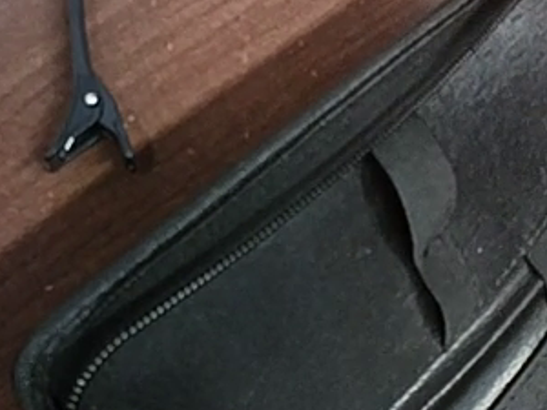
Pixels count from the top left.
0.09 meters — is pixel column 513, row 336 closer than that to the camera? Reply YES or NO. NO
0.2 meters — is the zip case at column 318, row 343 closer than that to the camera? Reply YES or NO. YES
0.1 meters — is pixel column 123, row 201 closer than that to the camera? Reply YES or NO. NO
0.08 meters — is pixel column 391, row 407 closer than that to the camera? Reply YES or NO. NO
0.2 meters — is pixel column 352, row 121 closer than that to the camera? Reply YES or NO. YES
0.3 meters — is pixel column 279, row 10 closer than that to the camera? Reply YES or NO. YES
